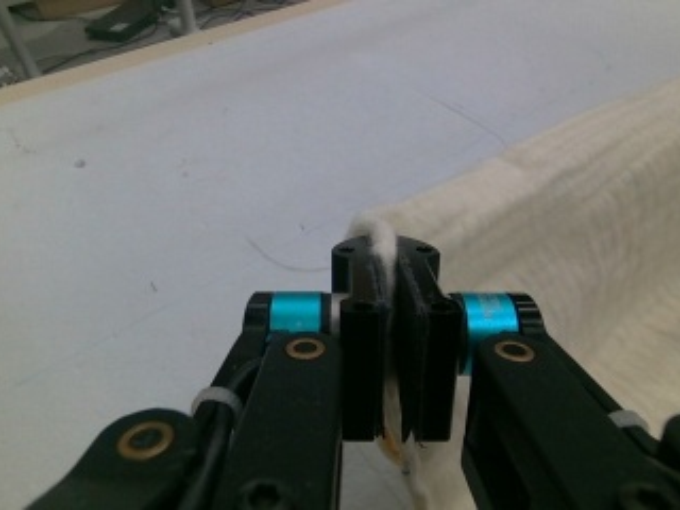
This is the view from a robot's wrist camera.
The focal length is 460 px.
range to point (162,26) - 194.2 centimetres.
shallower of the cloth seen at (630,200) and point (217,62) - The cloth seen at (630,200).
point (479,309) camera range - 7.9 centimetres.
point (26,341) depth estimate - 16.4 centimetres.
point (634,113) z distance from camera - 17.7 centimetres.
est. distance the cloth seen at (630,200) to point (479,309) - 11.8 centimetres.
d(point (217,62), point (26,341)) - 22.2 centimetres.
